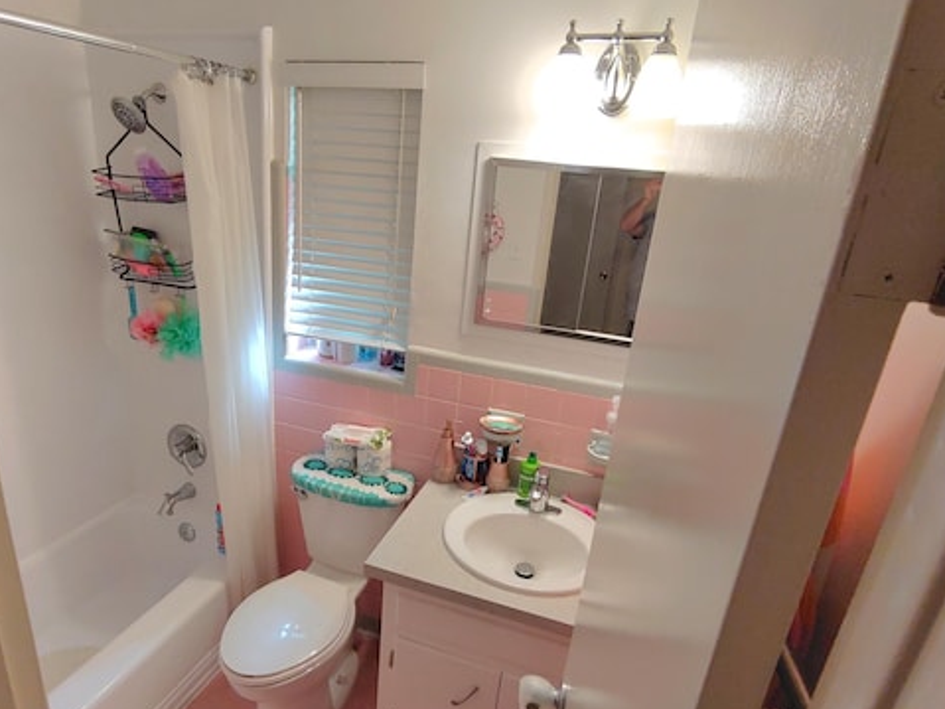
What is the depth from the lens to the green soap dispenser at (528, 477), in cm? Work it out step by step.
Opposite edges: (534, 451), (518, 502)
Physical size across the line of sight ~ 15.9 cm
Apparent size = sqrt((534 - 518)**2 + (502 - 451)**2) = 53 px
Focal length ~ 550 px
Depth = focal length * physical size / apparent size = 550 * 15.9 / 53 = 165.0 cm
